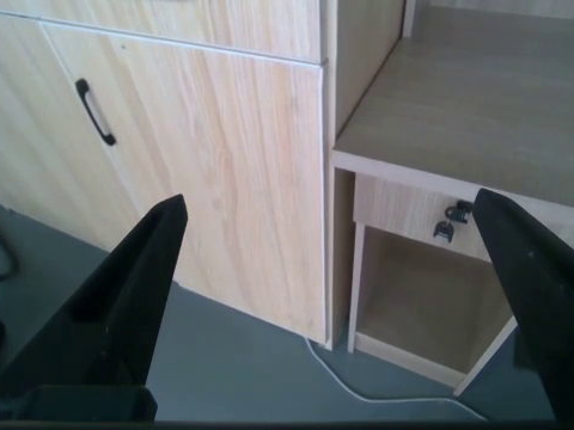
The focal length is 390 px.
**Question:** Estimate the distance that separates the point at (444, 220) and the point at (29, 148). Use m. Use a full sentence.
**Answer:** The point at (444, 220) and the point at (29, 148) sit about 0.852 meters from each other.

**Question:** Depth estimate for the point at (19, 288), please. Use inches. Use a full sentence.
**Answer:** The point at (19, 288) lies at roughly 44.5 inches from the camera.

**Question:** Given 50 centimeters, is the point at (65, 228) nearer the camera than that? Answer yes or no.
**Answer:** No

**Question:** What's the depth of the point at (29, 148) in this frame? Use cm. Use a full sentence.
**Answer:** The point at (29, 148) is at a depth of 86.0 centimeters.

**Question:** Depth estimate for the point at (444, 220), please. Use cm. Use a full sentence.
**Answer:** In this image, the depth of the point at (444, 220) is roughly 50.8 centimeters.

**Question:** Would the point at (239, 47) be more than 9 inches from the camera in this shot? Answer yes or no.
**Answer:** Yes

